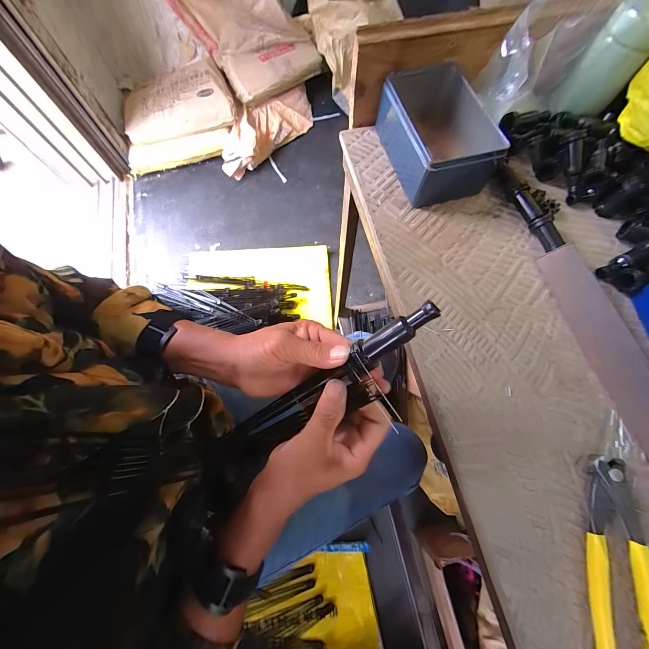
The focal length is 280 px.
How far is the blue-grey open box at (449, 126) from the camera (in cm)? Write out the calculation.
Opposite edges: (410, 70), (471, 196)
Real span ≈ 17.3 cm
Span in pixels = √((471 - 410)² + (196 - 70)²) = 140 px
Depth = focal length × real span / span in pixels = 280 × 17.3 / 140 = 34.6 cm
